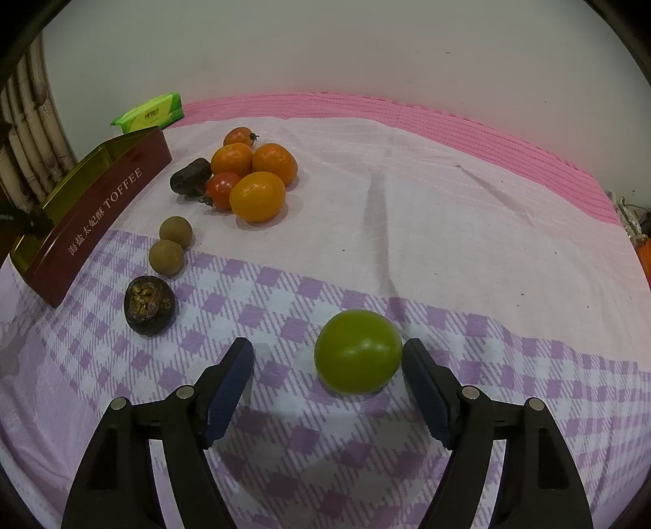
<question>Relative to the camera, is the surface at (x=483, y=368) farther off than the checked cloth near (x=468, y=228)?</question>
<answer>No.</answer>
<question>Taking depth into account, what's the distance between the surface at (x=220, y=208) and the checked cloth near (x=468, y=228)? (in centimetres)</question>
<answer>19.7</answer>
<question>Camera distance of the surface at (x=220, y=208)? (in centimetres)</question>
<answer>18.6</answer>
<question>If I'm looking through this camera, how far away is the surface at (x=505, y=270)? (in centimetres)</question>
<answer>14.9</answer>
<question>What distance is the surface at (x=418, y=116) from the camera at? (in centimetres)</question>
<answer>31.6</answer>
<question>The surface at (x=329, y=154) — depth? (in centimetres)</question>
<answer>23.1</answer>
